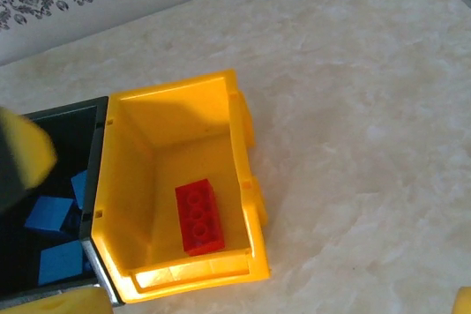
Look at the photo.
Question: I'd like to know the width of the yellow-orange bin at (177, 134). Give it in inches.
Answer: 4.8 inches

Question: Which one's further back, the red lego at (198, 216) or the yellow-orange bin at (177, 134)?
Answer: the yellow-orange bin

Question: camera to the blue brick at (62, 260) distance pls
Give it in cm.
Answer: 29.4 centimeters

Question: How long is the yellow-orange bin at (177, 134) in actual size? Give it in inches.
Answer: 7.1 inches

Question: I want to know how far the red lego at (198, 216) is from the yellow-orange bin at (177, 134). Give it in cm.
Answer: 10.1 centimeters

